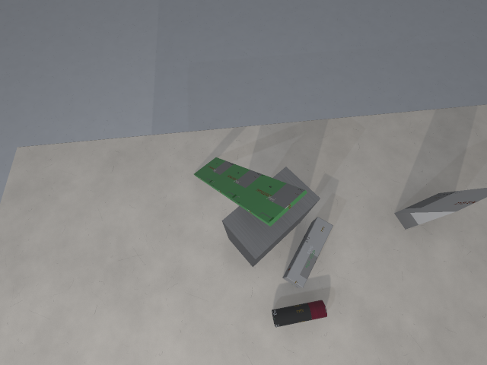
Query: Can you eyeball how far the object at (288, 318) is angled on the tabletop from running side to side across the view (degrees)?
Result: 10
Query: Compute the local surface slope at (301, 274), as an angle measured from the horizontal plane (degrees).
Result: 0
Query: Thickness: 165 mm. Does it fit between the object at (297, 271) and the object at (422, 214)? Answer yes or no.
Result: No
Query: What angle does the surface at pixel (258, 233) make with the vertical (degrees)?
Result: 90
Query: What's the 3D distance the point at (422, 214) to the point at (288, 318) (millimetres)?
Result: 232
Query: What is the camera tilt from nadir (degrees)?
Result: 23
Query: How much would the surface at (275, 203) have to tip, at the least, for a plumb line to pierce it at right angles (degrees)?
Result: 44
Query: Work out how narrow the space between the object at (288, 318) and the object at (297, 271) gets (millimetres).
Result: 20
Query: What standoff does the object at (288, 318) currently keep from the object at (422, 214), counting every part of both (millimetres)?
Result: 175
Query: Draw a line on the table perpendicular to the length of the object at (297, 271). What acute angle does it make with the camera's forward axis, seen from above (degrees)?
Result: 58
